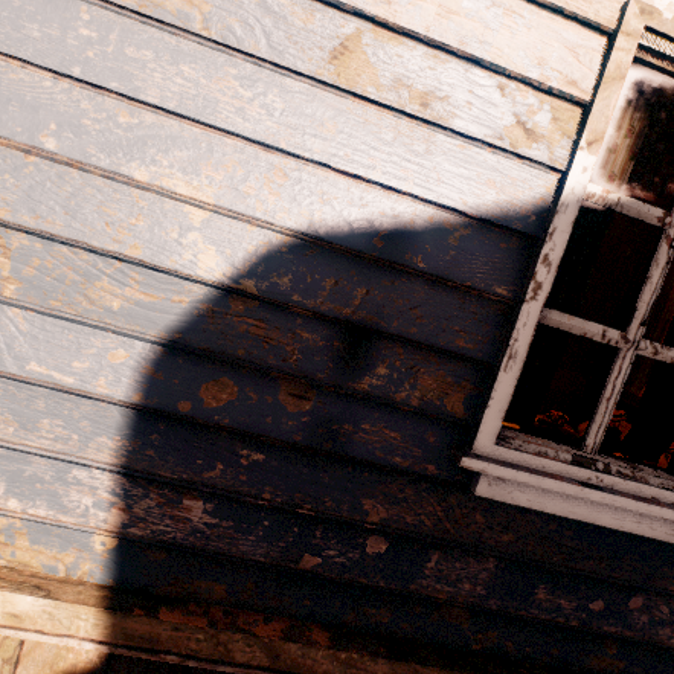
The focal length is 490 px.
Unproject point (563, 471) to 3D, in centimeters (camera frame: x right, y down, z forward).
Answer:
(77, 45, 159)

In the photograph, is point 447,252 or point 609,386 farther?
point 609,386

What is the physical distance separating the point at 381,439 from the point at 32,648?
1.42 meters

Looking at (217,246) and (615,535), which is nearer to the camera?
(217,246)

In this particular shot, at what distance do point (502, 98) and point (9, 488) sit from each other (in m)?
1.89

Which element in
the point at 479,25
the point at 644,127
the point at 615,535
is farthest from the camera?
the point at 615,535

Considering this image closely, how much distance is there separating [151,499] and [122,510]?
0.09 meters

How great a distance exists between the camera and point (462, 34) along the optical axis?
53.4 inches

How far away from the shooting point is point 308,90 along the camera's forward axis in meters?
1.40

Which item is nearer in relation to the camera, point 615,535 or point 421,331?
point 421,331

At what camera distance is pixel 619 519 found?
5.28 ft

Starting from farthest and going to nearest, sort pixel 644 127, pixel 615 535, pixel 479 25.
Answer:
pixel 615 535 → pixel 644 127 → pixel 479 25

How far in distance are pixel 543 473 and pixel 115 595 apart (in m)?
1.41

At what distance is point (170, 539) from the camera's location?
1.64 m

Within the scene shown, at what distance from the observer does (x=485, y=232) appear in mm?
1480

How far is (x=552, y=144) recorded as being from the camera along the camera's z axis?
1420mm

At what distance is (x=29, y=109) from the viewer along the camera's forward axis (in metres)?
1.39

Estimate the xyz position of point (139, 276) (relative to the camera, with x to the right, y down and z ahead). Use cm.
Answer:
(-57, -18, 149)

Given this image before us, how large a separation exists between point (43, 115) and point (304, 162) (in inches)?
27.7

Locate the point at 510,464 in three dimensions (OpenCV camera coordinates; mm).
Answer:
(573, 416, 1557)

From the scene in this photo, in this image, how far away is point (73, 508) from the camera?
161cm

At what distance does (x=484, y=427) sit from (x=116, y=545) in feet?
4.04

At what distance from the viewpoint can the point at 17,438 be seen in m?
1.56
